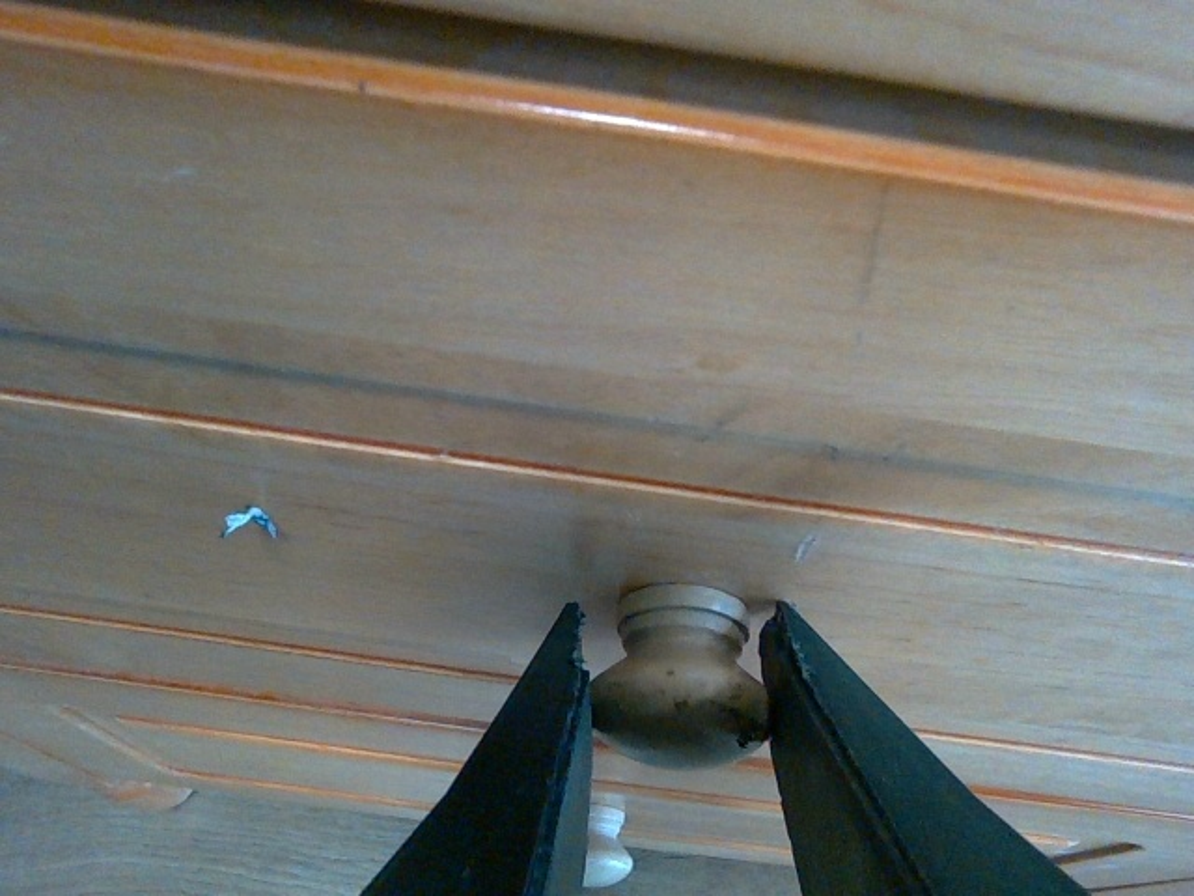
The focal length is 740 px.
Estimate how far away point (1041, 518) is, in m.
0.074
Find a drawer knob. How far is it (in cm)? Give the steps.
Position in the image: (676, 686)
Edge pixels: (680, 583), (680, 768)
Size in the image = 768 − 583 = 185 px
Actual size ≈ 2.2 cm
Depth = focal length × actual size ÷ size in the image = 740 × 2.2 ÷ 185 = 8.8 cm
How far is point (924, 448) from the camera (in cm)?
6.7
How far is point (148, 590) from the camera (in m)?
0.112
